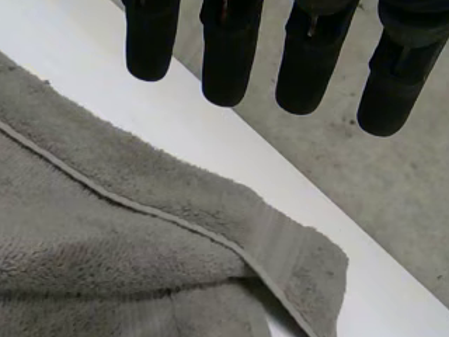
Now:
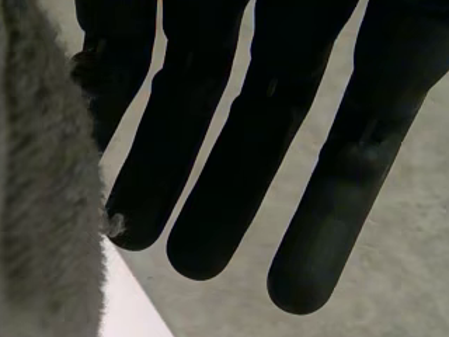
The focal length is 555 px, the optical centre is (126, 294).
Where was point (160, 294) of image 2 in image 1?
out of view
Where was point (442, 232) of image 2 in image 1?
out of view
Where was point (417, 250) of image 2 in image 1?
out of view
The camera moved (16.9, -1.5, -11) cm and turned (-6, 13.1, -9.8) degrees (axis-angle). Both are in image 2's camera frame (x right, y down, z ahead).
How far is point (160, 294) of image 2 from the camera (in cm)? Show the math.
In image 1: out of view, so can't triangulate
Depth by eye ≈ 77.3 cm
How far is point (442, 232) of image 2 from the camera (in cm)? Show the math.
In image 1: out of view, so can't triangulate
Depth by eye ≈ 60.7 cm
